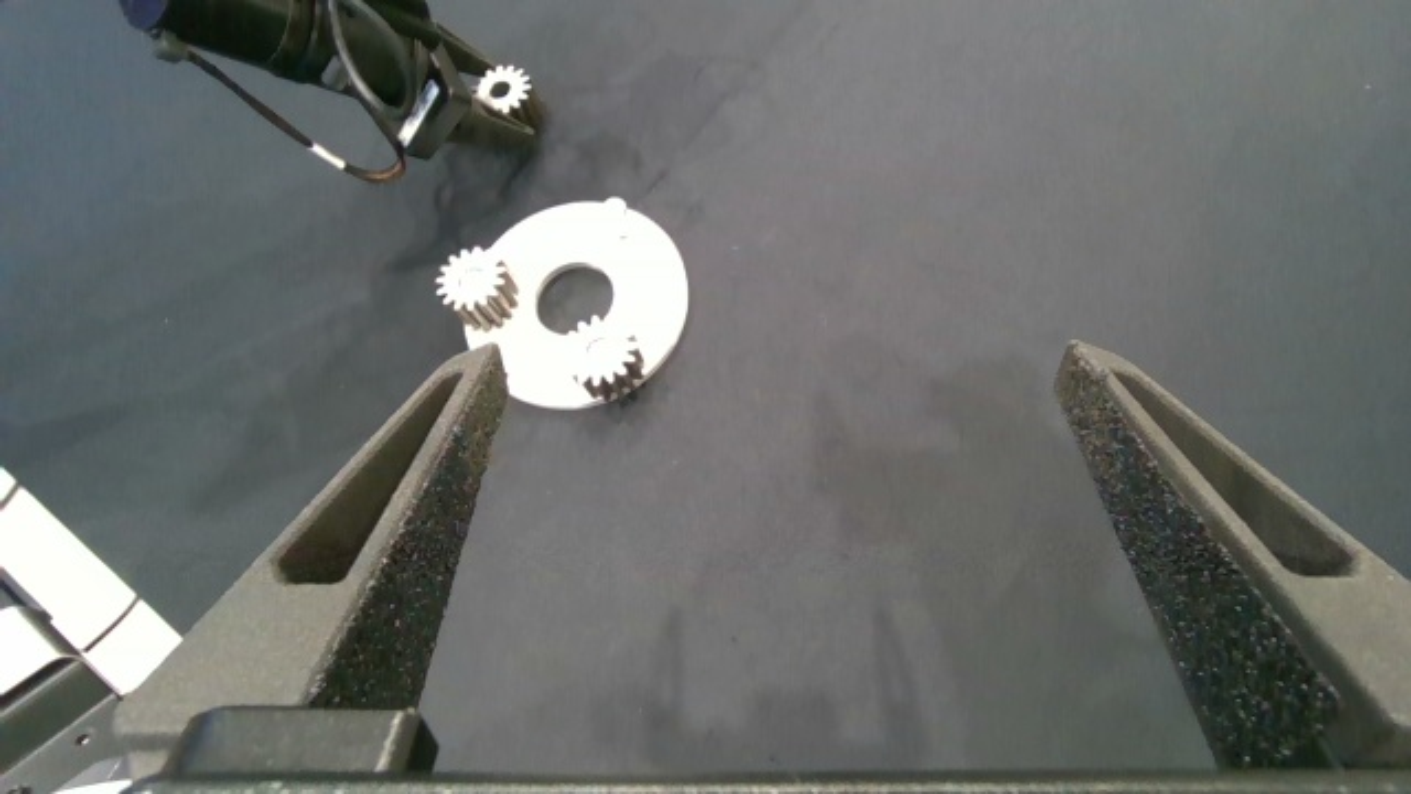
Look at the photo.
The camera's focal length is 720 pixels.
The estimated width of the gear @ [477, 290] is 0.05 m.
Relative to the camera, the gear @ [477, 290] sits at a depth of 0.42 m.
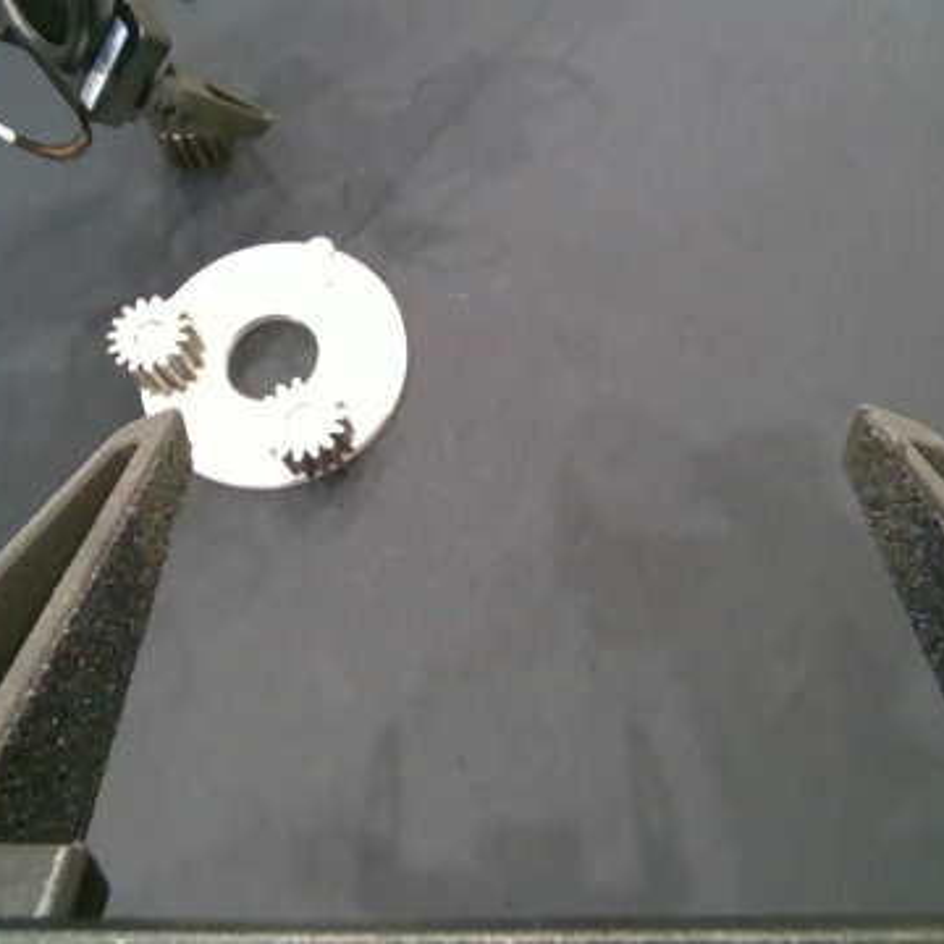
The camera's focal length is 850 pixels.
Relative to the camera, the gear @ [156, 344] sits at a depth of 0.42 m.
